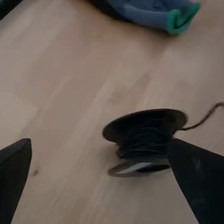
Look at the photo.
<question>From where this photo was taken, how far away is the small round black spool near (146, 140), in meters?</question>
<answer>0.153 m.</answer>
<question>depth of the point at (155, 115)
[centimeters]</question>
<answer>15.6 cm.</answer>
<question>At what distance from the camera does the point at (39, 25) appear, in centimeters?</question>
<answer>26.2 cm.</answer>
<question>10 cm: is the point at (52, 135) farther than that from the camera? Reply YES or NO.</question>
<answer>YES.</answer>
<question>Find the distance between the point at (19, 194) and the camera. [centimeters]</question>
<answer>8.7 cm.</answer>
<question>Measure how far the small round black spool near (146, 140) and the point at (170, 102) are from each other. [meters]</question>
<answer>0.091 m.</answer>
